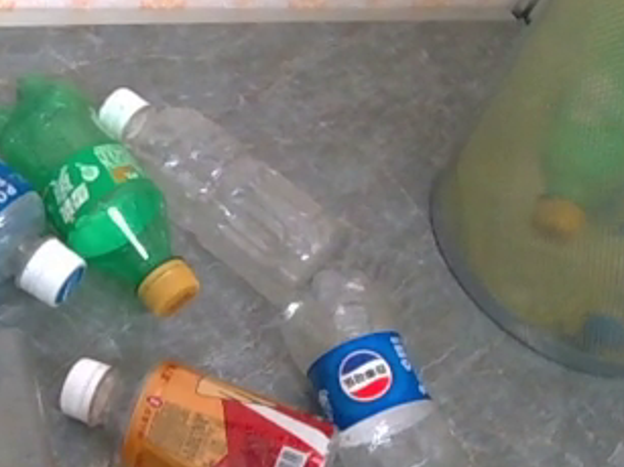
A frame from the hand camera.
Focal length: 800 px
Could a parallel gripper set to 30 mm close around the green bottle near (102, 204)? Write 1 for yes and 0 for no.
0
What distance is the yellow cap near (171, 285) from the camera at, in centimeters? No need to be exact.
Around 42 cm
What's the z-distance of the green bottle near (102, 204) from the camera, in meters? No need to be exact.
Around 0.42 m
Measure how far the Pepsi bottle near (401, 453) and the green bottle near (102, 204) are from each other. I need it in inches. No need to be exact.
Around 8 in
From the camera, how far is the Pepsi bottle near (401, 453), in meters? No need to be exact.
Around 0.39 m
